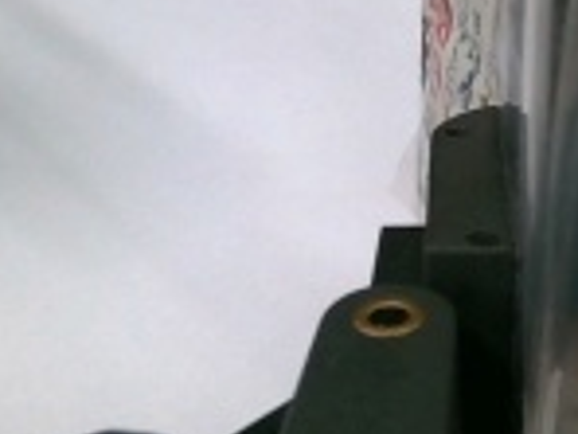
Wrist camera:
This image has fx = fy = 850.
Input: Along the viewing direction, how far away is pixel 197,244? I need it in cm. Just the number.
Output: 44.7
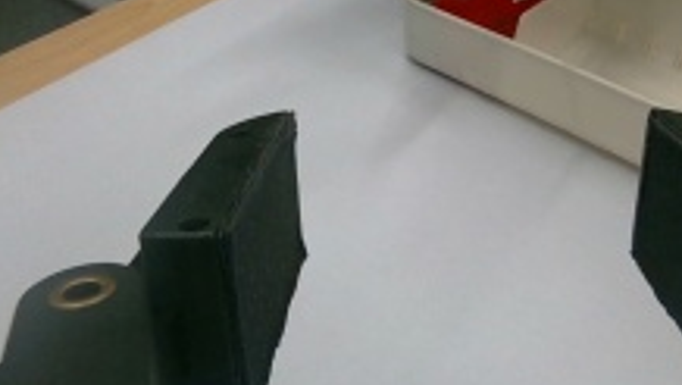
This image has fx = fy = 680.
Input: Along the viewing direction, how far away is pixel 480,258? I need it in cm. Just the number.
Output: 33.3
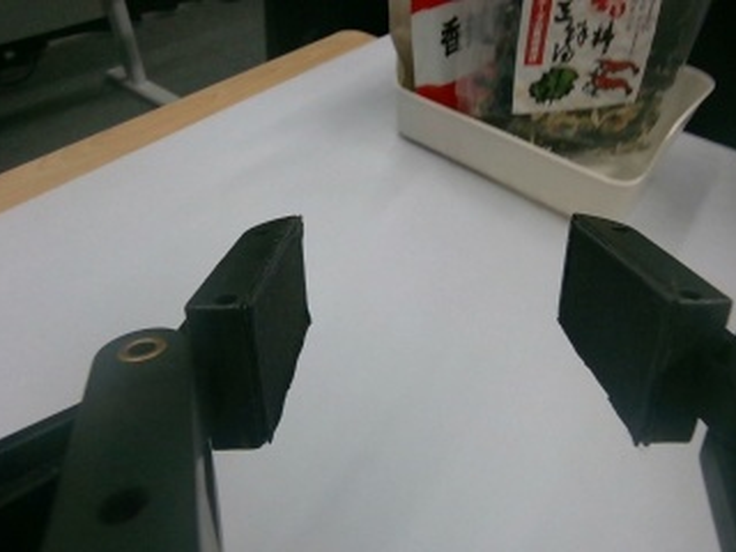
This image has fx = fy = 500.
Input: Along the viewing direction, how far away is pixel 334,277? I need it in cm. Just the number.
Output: 33.9
